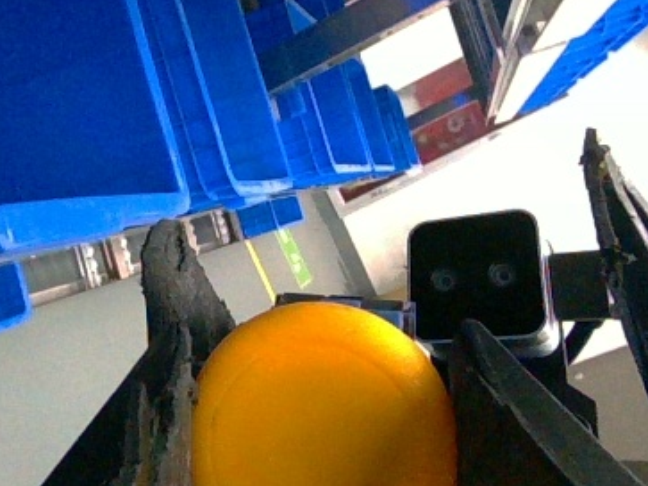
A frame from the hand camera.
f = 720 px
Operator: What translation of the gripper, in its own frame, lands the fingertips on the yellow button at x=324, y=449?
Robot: 0.0 in to the right, 0.1 in down and 0.7 in back
